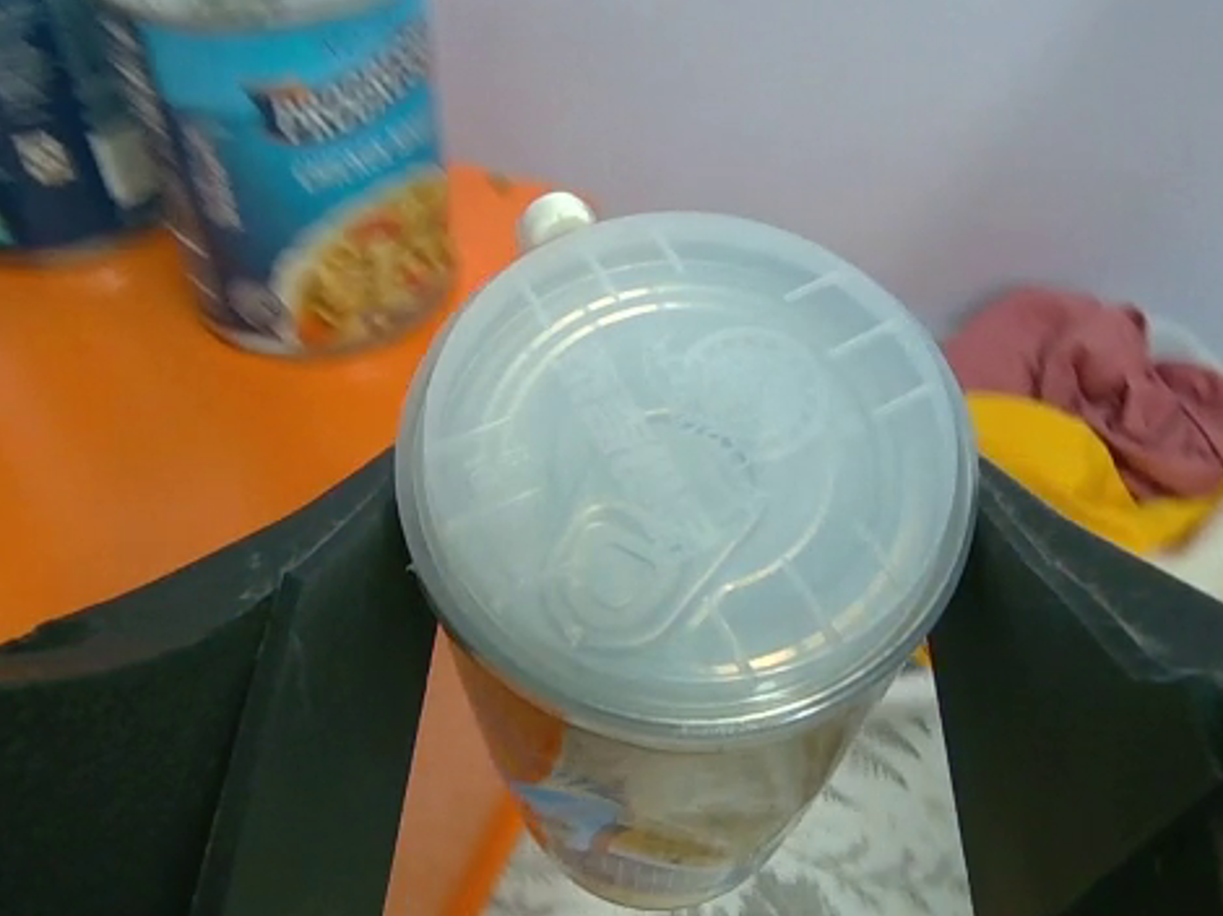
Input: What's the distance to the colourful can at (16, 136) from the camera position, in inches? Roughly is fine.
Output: It's roughly 12 inches from the lens.
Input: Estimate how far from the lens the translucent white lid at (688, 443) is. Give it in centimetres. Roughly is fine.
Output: It's roughly 11 centimetres from the lens.
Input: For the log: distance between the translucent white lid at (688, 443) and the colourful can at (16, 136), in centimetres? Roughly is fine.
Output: Just about 29 centimetres.
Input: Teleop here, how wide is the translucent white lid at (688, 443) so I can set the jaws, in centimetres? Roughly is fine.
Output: The translucent white lid at (688, 443): about 6 centimetres.
